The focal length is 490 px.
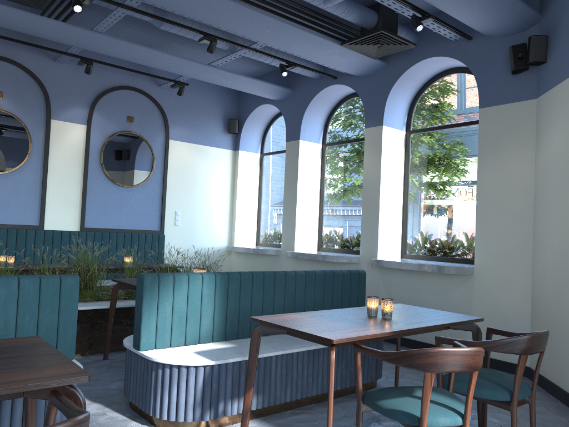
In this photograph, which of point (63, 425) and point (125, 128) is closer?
point (63, 425)

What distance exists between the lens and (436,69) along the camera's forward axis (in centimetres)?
609

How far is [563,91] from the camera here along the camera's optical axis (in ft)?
13.9

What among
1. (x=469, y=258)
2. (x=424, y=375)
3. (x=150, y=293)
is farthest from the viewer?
(x=469, y=258)

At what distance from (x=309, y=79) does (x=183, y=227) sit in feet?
10.2

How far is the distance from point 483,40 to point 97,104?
17.3 ft

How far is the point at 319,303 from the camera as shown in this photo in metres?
4.21

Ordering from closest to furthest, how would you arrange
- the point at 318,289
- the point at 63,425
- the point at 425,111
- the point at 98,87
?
the point at 63,425
the point at 318,289
the point at 425,111
the point at 98,87

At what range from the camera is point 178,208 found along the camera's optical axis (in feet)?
26.5

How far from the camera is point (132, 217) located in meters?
7.57

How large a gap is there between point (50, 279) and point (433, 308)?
4.09 meters

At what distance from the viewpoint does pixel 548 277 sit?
14.3ft

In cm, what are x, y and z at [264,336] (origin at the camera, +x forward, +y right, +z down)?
(384, -15, 96)

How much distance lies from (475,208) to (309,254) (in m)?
2.20

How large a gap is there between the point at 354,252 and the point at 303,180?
1.35 metres

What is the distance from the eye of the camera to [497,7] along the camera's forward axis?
4.48m

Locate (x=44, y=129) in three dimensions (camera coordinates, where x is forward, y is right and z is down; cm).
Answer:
(677, -330, -116)

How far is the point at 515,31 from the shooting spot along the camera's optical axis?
16.2 feet

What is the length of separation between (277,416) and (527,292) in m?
2.82

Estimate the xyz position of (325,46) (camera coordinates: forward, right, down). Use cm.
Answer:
(566, 47, -191)

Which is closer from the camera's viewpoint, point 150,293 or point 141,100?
point 150,293

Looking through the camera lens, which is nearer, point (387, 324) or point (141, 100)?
point (387, 324)

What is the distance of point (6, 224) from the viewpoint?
645 cm
